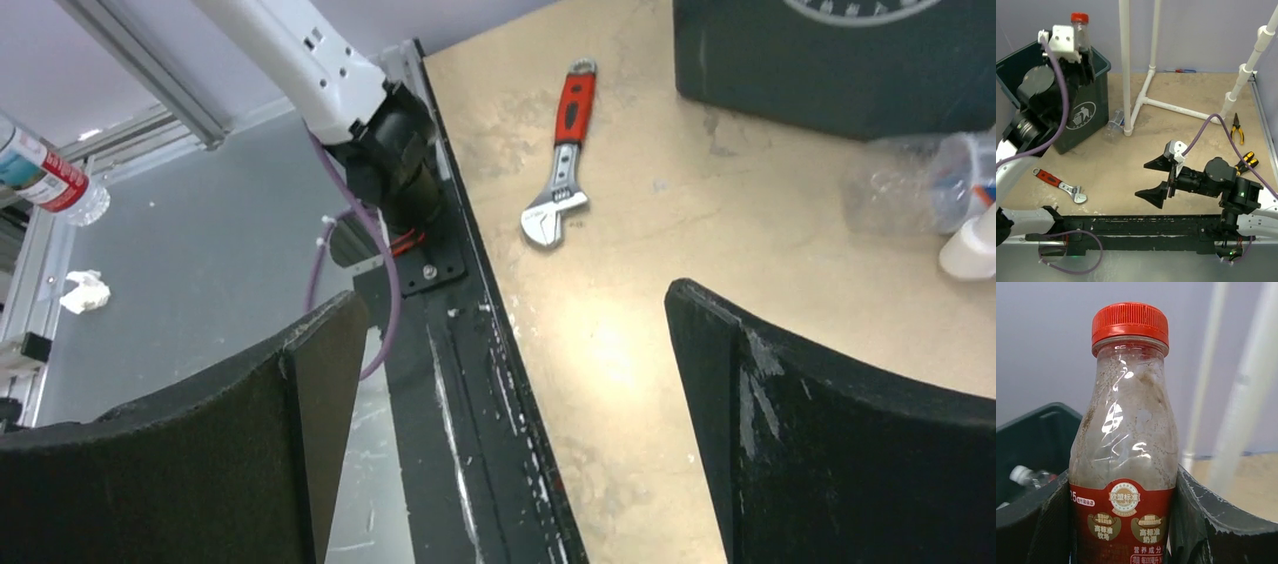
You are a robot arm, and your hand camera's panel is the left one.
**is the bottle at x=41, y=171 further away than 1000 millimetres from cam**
No

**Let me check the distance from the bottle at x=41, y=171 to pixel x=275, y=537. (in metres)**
~0.802 metres

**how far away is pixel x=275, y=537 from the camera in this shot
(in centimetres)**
~9.6 centimetres

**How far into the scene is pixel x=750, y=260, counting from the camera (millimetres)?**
~462 millimetres

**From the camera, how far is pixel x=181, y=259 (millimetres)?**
~636 millimetres

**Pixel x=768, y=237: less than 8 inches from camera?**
No

